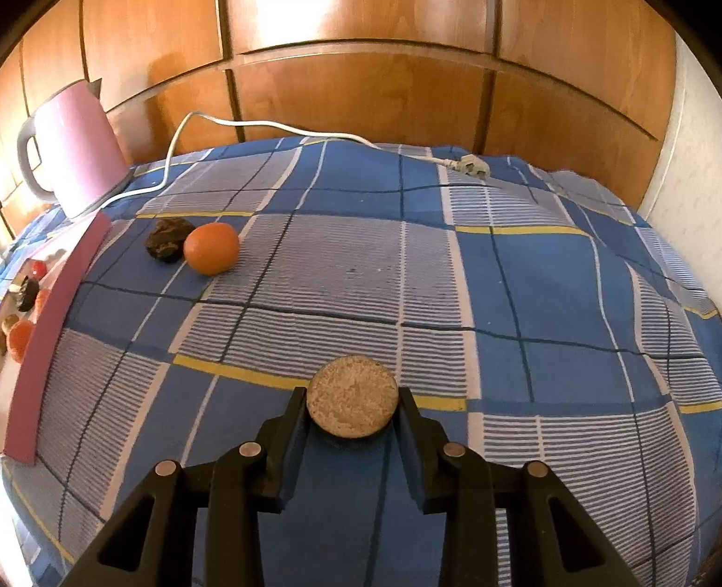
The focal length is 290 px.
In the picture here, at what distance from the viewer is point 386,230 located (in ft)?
0.73

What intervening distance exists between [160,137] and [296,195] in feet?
1.31

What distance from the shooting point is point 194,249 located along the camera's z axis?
0.17 metres

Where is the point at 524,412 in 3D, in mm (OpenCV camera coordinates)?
(85, 59, 120)

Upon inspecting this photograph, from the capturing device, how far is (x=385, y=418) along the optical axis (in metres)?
0.10

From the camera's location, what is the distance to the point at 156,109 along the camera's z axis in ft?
1.13

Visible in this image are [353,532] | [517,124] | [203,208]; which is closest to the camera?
[353,532]

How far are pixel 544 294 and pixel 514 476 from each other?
154 mm

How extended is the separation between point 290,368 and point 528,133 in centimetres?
45.7

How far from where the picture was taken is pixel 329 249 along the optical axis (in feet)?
0.67

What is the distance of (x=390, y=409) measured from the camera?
0.326 ft

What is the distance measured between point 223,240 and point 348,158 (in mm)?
182

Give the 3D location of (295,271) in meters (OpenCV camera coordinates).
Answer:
(-0.044, -0.015, 0.190)

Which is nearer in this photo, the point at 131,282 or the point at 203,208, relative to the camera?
the point at 131,282

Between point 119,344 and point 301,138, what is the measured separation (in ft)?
1.09

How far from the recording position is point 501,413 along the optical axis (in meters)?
0.12

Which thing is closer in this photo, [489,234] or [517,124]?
[489,234]

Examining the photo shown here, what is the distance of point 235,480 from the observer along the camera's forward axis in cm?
5.7

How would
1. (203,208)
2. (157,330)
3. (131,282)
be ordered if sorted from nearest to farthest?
(157,330)
(131,282)
(203,208)

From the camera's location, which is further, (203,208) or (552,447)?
(203,208)

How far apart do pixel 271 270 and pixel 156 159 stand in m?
0.49

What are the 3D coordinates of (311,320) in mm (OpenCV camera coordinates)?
(-28, 15, 161)

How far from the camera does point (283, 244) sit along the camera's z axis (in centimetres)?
21.0
